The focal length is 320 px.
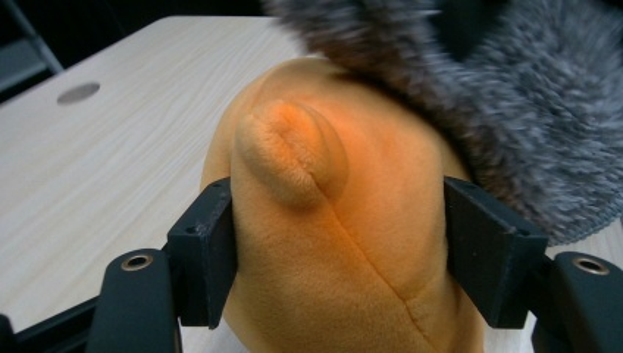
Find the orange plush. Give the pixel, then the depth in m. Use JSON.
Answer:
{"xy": [346, 221], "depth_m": 0.073}

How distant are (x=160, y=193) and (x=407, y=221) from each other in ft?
0.705

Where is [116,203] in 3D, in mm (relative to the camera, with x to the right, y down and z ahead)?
(-147, 20, 239)

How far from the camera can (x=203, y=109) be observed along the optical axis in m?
0.319

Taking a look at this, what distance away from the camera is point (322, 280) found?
0.244 ft

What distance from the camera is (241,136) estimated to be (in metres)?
0.074

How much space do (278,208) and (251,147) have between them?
0.015 meters

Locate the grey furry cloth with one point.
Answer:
(515,96)

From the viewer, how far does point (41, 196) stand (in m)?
0.257

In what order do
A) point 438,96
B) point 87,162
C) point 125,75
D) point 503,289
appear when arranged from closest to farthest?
point 503,289 < point 438,96 < point 87,162 < point 125,75

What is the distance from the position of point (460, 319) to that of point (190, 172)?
0.221m

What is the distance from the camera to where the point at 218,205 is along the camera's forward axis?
0.079 m

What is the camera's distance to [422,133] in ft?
0.267

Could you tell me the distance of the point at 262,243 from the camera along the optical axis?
0.077 metres

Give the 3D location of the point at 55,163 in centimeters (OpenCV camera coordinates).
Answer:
(-23.2, -1.2, 28.6)

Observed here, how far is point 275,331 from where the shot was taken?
8.0 centimetres

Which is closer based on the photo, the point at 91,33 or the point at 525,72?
the point at 525,72

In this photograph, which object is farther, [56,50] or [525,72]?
[56,50]

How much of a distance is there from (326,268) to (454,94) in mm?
60
